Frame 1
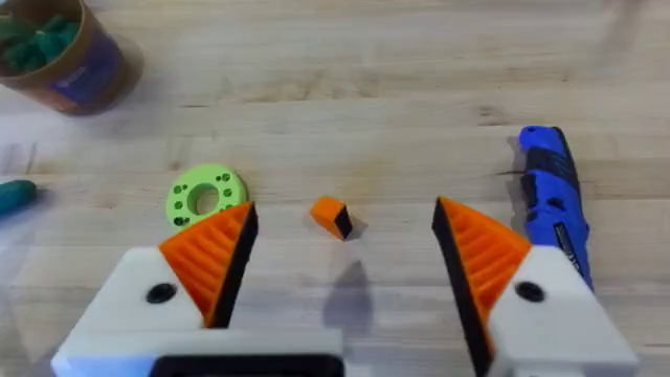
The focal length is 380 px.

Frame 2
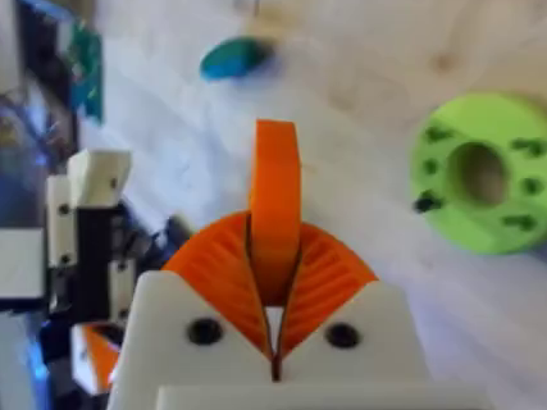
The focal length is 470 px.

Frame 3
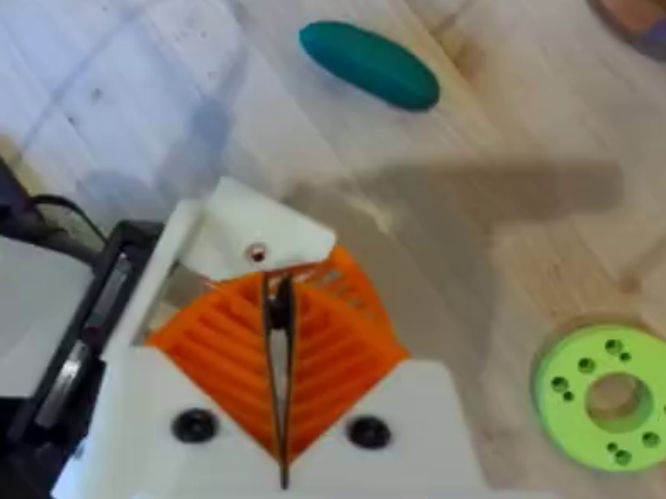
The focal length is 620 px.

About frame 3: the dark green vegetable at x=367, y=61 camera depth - 37 cm.
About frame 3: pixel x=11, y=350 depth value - 21 cm.
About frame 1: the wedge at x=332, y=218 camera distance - 33 cm.
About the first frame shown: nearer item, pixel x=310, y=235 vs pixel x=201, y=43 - Pixel x=310, y=235.
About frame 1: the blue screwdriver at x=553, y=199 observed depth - 37 cm.
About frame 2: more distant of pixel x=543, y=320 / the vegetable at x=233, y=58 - The vegetable at x=233, y=58.
